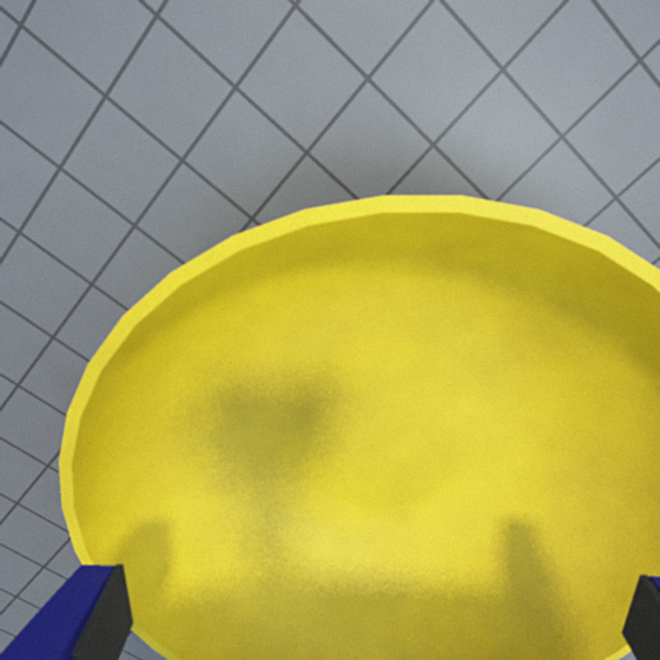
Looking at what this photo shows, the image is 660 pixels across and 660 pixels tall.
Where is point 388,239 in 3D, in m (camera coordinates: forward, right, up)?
(0.125, 0.014, 0.022)

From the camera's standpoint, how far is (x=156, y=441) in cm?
15.2

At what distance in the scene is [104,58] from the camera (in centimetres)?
12.8

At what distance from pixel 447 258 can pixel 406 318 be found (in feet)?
0.087

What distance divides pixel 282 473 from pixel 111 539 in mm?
57

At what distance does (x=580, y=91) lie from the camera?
0.130 metres

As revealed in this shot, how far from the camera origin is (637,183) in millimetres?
140

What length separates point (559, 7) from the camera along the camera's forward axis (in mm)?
123

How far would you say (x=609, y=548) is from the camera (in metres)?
0.160

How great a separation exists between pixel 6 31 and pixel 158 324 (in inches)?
3.20

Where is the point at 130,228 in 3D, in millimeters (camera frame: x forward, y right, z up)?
(146, -56, 29)

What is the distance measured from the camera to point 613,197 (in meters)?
0.141

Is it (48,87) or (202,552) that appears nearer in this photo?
(48,87)

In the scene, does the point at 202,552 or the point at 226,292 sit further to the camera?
the point at 202,552

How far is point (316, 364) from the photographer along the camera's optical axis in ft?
0.526

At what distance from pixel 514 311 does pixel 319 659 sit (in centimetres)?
13.3

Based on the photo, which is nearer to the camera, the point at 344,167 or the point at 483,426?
the point at 344,167
